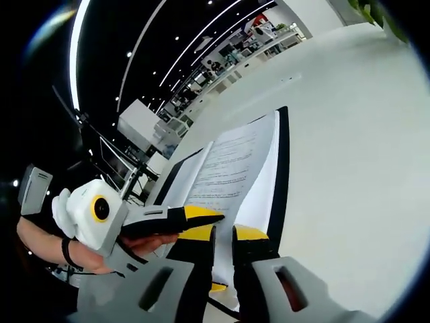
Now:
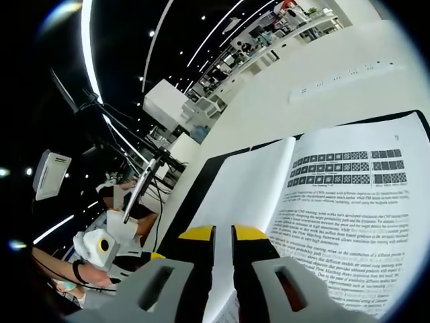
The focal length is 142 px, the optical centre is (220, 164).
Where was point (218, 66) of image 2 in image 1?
[189, 85]
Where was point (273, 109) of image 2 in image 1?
[212, 128]
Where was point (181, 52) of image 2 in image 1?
[154, 72]
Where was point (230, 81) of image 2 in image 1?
[198, 101]
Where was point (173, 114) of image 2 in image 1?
[146, 134]
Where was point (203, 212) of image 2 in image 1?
[169, 193]
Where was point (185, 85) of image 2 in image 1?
[157, 104]
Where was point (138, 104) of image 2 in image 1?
[113, 124]
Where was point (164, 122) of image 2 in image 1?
[137, 143]
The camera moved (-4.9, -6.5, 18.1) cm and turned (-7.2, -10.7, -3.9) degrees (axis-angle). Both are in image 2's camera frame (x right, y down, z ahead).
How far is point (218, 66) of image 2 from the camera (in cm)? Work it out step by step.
Match in image 1: (189, 85)
Lens distortion: too large to triangulate
Depth by eye ~ 429.4 cm
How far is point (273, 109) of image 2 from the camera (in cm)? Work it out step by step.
Match in image 1: (212, 128)
Lens distortion: too large to triangulate
Depth by eye ~ 29.7 cm
